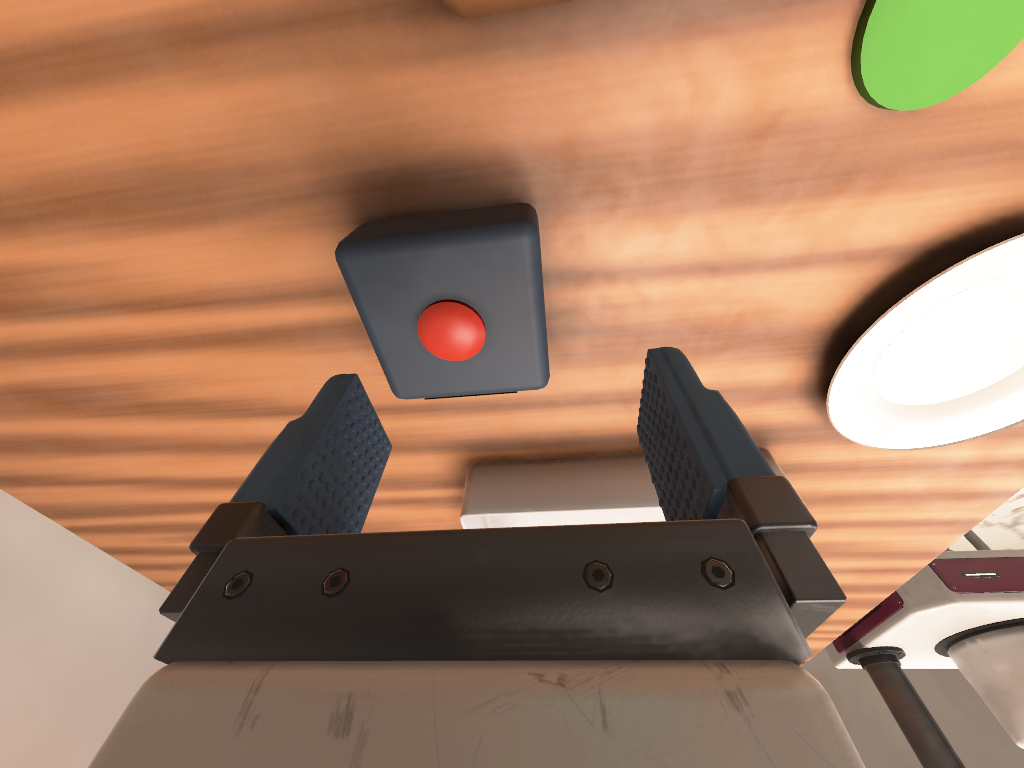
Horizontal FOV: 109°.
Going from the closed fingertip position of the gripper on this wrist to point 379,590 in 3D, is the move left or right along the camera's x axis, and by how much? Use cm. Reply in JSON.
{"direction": "left", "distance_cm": 1.9}

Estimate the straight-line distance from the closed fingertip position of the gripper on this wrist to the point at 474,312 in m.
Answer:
0.071

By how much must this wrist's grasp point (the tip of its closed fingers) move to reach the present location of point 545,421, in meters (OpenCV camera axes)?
(0.030, 0.024, 0.168)

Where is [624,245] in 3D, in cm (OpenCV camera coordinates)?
(6.4, -7.9, 21.0)

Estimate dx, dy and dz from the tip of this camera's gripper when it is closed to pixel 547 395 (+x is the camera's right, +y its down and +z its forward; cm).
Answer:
(3.0, 0.2, 15.1)

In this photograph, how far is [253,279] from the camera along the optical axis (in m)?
0.229

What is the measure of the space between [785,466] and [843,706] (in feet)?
9.604

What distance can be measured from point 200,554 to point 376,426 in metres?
0.063

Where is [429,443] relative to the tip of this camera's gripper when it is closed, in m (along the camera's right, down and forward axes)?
(-0.069, 0.045, 0.189)

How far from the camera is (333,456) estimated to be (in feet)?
0.350

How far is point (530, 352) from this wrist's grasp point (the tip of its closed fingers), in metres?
0.077

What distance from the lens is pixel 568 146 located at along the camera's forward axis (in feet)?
0.592

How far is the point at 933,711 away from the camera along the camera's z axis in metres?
1.995

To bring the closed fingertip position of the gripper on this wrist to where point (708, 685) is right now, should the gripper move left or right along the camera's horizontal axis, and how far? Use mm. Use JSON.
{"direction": "right", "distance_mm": 27}

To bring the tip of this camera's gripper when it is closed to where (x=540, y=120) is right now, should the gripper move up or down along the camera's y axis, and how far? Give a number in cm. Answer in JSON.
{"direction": "up", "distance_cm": 13.2}

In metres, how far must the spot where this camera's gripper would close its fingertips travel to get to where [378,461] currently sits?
0.051

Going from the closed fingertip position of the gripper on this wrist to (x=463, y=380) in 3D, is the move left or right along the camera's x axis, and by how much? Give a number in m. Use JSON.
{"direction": "left", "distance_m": 0.026}

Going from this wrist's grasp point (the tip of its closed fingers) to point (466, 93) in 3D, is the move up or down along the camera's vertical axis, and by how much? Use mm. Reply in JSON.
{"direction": "up", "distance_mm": 141}

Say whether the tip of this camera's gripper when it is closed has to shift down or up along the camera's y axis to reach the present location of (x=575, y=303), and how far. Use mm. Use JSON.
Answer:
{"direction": "up", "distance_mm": 58}

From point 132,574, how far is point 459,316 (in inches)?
33.22
